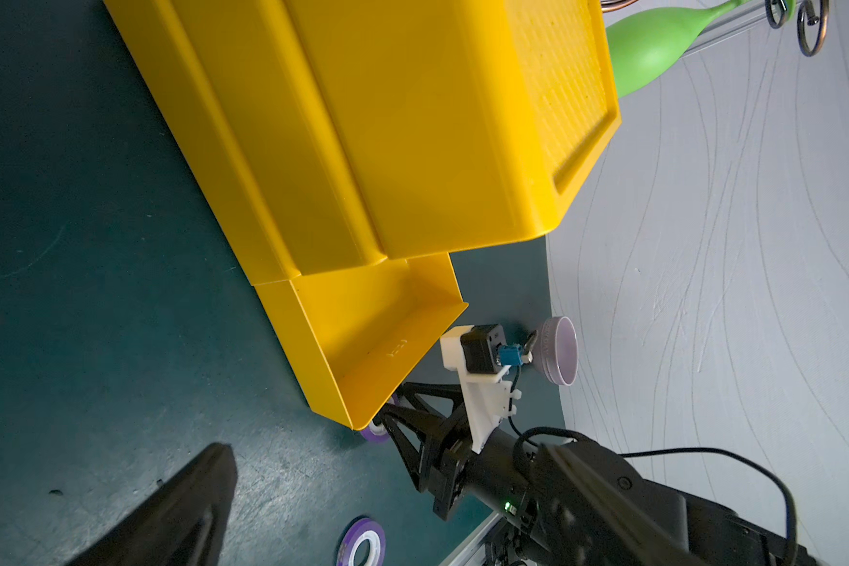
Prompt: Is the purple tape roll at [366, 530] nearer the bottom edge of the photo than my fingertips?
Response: Yes.

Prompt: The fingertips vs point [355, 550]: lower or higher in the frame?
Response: The fingertips are higher in the frame.

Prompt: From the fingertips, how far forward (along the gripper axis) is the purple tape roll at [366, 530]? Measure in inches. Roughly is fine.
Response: Approx. 4 in.

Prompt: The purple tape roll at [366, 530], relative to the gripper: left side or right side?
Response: Left, judging by the image.

